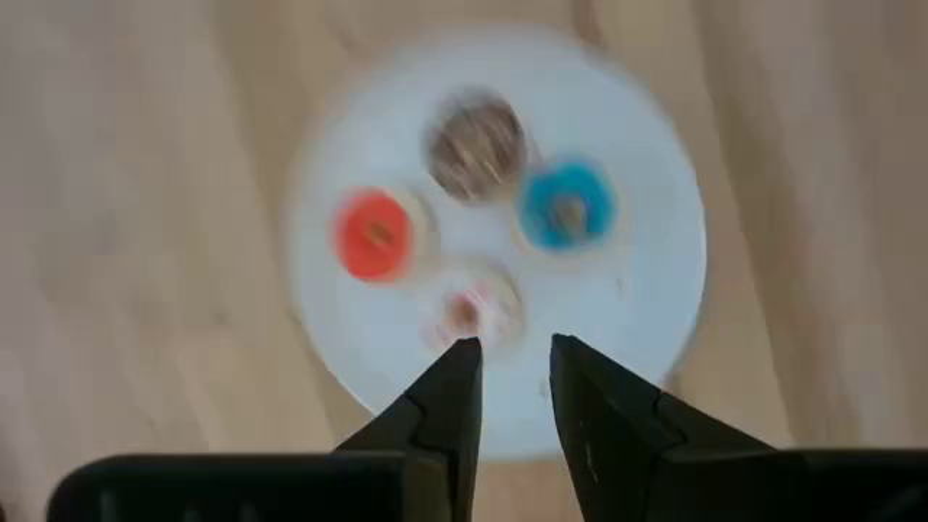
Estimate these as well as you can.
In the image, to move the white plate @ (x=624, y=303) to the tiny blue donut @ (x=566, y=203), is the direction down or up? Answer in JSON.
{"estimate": "up"}

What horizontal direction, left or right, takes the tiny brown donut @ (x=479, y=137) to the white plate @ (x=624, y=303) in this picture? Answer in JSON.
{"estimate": "right"}

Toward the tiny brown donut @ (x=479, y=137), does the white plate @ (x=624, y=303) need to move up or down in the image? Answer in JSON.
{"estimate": "up"}

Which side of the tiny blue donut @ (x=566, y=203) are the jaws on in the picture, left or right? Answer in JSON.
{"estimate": "left"}

